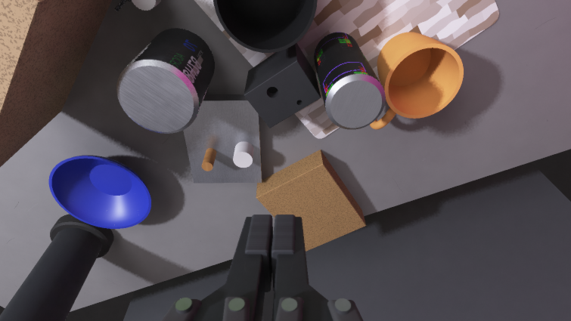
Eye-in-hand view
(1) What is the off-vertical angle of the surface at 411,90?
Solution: 8°.
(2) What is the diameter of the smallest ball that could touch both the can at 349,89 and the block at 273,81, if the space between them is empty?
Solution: 0.005 m.
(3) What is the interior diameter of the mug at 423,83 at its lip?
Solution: 0.073 m.
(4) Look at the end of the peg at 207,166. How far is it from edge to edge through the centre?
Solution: 0.014 m.
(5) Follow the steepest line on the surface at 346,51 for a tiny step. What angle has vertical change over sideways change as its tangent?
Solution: 90°.
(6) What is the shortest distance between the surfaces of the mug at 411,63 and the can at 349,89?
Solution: 0.016 m.
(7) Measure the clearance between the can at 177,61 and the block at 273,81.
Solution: 0.039 m.
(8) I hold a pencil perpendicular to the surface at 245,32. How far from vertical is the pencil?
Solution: 90°.
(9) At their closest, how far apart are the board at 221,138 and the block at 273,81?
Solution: 0.008 m.
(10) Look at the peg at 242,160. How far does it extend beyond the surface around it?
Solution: 0.025 m.
